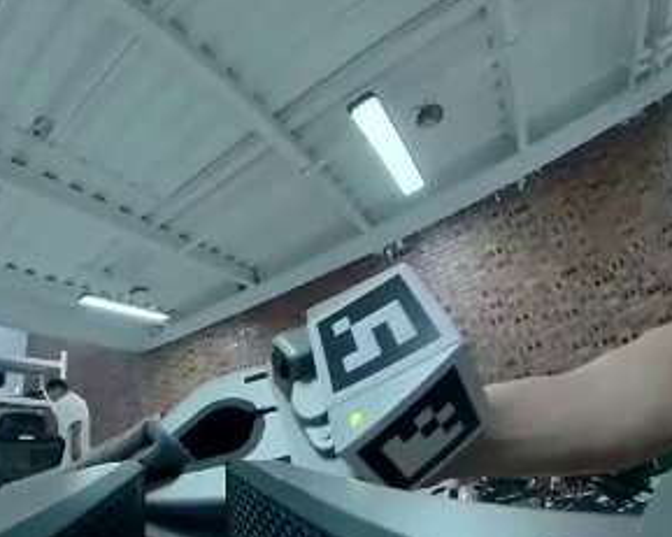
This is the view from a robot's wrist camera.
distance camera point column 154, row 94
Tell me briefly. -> Around 6.6 ft.
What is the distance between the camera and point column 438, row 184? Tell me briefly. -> Somewhere near 13.0 ft.
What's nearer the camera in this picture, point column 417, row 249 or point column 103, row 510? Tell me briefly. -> Should be point column 103, row 510.
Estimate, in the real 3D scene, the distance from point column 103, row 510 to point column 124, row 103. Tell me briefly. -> Looks like 8.4 ft.
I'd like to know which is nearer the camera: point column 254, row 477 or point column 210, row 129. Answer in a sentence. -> Point column 254, row 477 is the nearer one.
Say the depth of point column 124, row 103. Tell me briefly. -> Somewhere near 6.4 ft.
